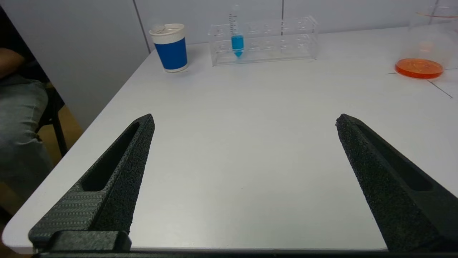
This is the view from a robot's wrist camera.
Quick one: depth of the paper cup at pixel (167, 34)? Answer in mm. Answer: 490 millimetres
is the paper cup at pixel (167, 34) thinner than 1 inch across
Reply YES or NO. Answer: NO
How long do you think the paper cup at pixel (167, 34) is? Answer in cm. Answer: 11.8 centimetres
